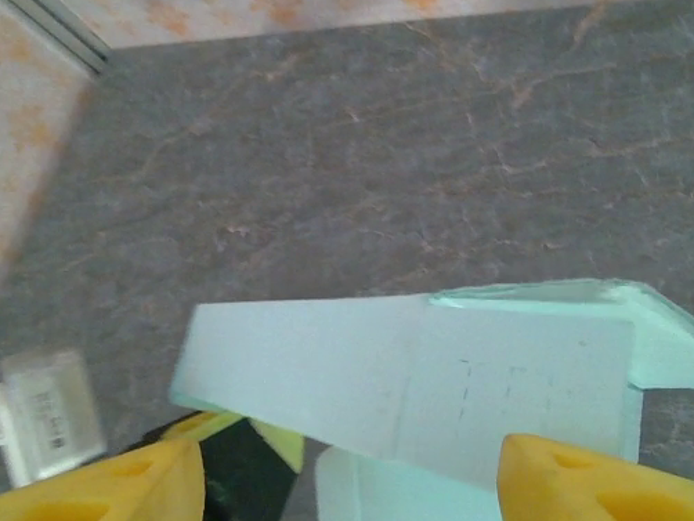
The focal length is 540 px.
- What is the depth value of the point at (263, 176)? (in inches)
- The depth is 19.0 inches.
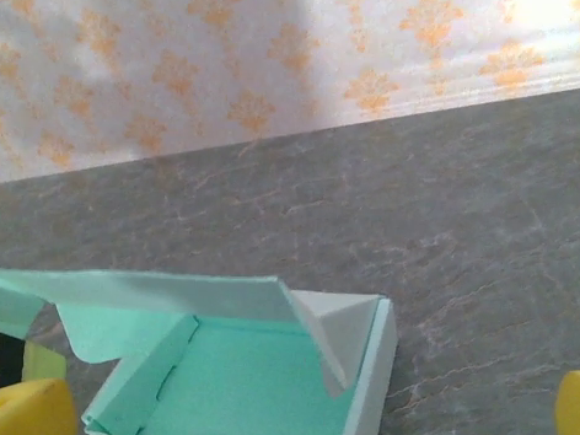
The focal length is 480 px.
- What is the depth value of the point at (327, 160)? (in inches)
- The depth is 19.6 inches.
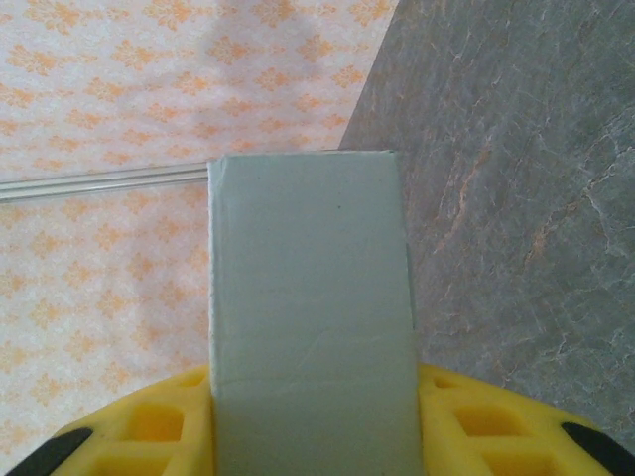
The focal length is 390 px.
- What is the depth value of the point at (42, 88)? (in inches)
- The depth is 21.4 inches.
